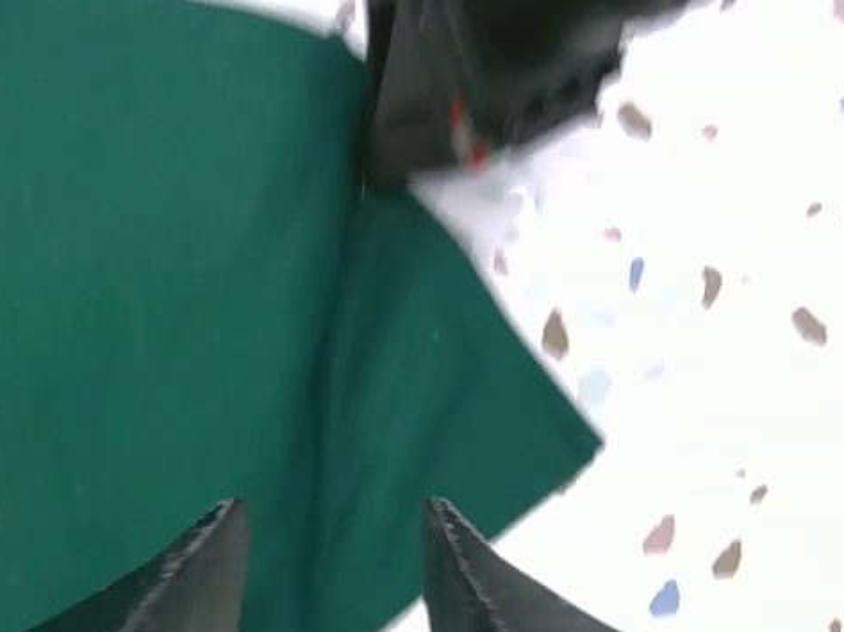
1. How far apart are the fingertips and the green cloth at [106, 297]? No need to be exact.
Roughly 5 inches.
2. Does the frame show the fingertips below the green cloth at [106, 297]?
Yes.
